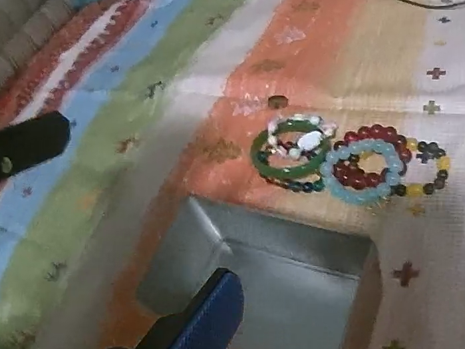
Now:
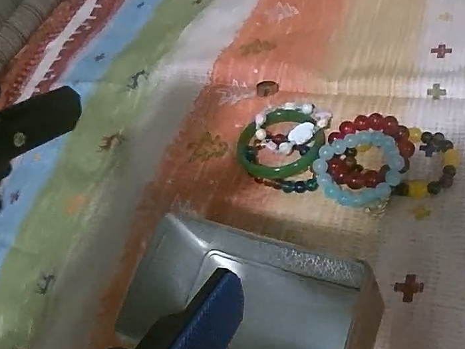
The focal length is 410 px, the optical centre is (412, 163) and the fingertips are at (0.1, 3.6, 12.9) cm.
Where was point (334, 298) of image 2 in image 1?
[337, 282]
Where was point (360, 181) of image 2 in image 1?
[363, 182]
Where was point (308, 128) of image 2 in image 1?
[315, 137]
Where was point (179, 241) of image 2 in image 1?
[197, 227]
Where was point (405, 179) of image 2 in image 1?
[403, 182]
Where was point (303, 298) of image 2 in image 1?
[309, 282]
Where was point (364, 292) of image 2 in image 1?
[365, 278]
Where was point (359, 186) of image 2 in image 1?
[362, 187]
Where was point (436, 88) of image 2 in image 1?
[431, 105]
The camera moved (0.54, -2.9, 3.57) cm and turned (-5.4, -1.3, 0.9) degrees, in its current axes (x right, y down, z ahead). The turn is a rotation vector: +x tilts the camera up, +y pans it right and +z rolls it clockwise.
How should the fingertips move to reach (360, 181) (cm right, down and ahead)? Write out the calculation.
Same point in image 1: (363, 182)
Lens distortion: small
Without the rotation = (363, 182) rotated by (5.4, 1.3, -0.9) degrees = (372, 144)
Shift in y = 144 - 181 = -37 px
Pixels from centre = 144 - 163 = -19 px
Depth = (focal length * move down - pixels from centre * move ahead) / shift = (410 * (-2.9) - (-19) * 3.57) / (-37) = (-1189 - (-67.83)) / (-37) = -1121.17 / (-37) = 30.3 cm
Right of the camera = (x - centre x) * depth / focal length = (360 - 412) * 30.3 / 410 = -3.8 cm
Down from the camera = (y - centre y) * depth / focal length = (181 - 163) * 30.3 / 410 = 1.3 cm
Offset = (right, down, depth) - fingertips = (-3.8, 1.3, 30.3) - (0.1, 3.6, 12.9) = (-3.9, -2.3, 17.4) cm
Between the fingers? no
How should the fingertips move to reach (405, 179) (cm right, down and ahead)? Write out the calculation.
Same point in image 1: (403, 182)
Lens distortion: small
Without the rotation = (403, 182) rotated by (5.4, 1.3, -0.9) degrees = (412, 143)
Shift in y = 143 - 179 = -36 px
Pixels from centre = 143 - 163 = -20 px
Depth = (focal length * move down - pixels from centre * move ahead) / shift = (410 * (-2.9) - (-20) * 3.57) / (-36) = (-1189 - (-71.4)) / (-36) = -1117.6 / (-36) = 31.0 cm
Right of the camera = (x - centre x) * depth / focal length = (405 - 412) * 31.0 / 410 = -0.5 cm
Down from the camera = (y - centre y) * depth / focal length = (179 - 163) * 31.0 / 410 = 1.2 cm
Offset = (right, down, depth) - fingertips = (-0.5, 1.2, 31.0) - (0.1, 3.6, 12.9) = (-0.6, -2.4, 18.1) cm
Between the fingers? no
